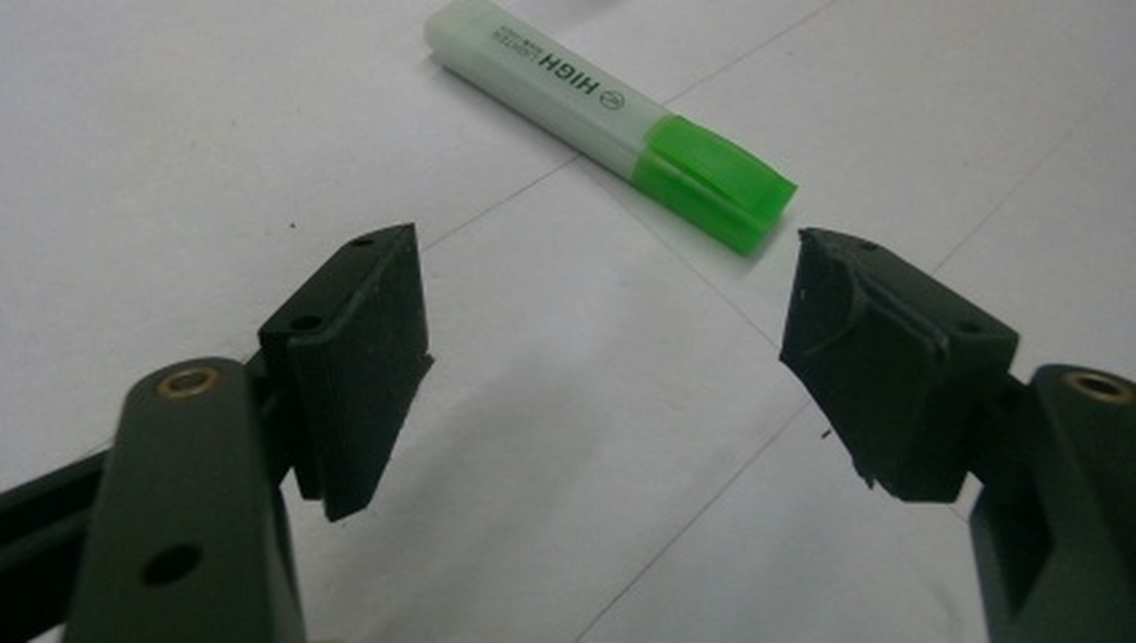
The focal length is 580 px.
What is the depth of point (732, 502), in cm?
12.7
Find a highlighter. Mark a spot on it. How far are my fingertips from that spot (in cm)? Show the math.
Where the fingertips would meet: pixel (593, 296), depth ≈ 10.8 cm
Highlighter: pixel (684, 167), depth ≈ 15.4 cm
Forward = object depth - fingertip depth = 15.4 - 10.8 = 4.6 cm
Right of the fingertips ≈ 2.6 cm
Down from the fingertips ≈ -3.6 cm
Straight-line distance = sqrt(forward^2 + right^2 + down^2) = sqrt(4.6^2 + 2.6^2 + (-3.6)^2) = 6.4 cm
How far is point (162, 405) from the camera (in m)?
0.069
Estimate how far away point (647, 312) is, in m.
0.148
